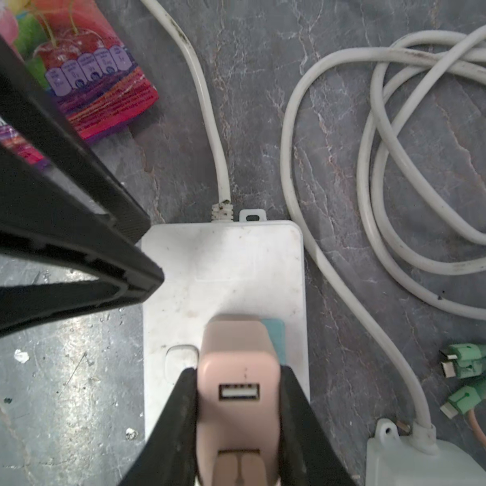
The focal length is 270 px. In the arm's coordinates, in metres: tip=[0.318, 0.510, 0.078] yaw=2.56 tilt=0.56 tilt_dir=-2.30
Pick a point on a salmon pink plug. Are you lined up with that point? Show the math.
Salmon pink plug: pixel (236, 353)
Where the gripper would land: (240, 390)
Error right in the image ≈ -0.002 m
Error up in the image ≈ 0.016 m
Image right, in the arm's axes = (cos(yaw), sin(yaw)) = (cos(2.56), sin(2.56)) = (-0.836, 0.549)
Image up, in the arm's axes = (-sin(yaw), cos(yaw)) = (-0.549, -0.836)
Move = error right × image right + error up × image up = -0.002 × (-0.836, 0.549) + 0.016 × (-0.549, -0.836) = (-0.007, -0.014) m
New position = tip + move = (0.318, 0.510) + (-0.007, -0.014) = (0.311, 0.496) m
Length of the move = √((-0.007)² + (-0.014)²) = 0.016 m
Lined up (within 0.02 m)? 0.016 < 0.02, so yes
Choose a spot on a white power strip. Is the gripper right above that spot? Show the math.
White power strip: pixel (222, 261)
Where the gripper would land: (240, 390)
Error right in the image ≈ -0.005 m
Error up in the image ≈ 0.042 m
Image right, in the arm's axes = (cos(yaw), sin(yaw)) = (cos(2.56), sin(2.56)) = (-0.836, 0.549)
Image up, in the arm's axes = (-sin(yaw), cos(yaw)) = (-0.549, -0.836)
Move = error right × image right + error up × image up = -0.005 × (-0.836, 0.549) + 0.042 × (-0.549, -0.836) = (-0.019, -0.038) m
New position = tip + move = (0.318, 0.510) + (-0.019, -0.038) = (0.299, 0.472) m
Length of the move = √((-0.019)² + (-0.038)²) = 0.042 m
Lined up (within 0.02 m)? 0.042 ≥ 0.02, so no
